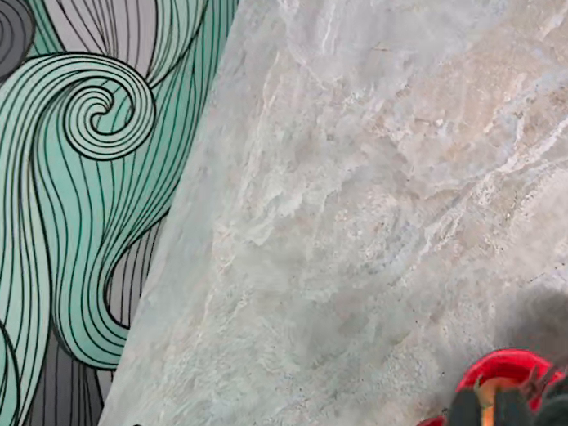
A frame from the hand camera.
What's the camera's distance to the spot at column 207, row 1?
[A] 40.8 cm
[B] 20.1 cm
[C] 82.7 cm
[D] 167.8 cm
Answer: [C] 82.7 cm
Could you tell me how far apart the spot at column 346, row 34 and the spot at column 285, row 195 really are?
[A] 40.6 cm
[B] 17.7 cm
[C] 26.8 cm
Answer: [B] 17.7 cm
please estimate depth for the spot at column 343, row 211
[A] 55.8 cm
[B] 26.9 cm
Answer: [A] 55.8 cm
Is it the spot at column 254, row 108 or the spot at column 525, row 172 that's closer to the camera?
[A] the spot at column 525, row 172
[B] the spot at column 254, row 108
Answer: [A] the spot at column 525, row 172
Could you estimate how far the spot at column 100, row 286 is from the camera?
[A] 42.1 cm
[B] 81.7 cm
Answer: [B] 81.7 cm
